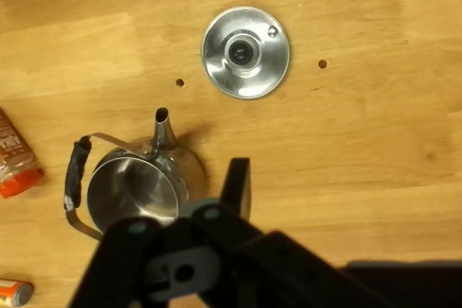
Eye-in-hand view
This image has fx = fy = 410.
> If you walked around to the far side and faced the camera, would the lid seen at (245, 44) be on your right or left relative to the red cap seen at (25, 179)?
left
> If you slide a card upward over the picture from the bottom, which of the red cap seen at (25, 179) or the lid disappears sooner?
the red cap
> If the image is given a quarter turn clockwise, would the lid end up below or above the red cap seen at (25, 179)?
below
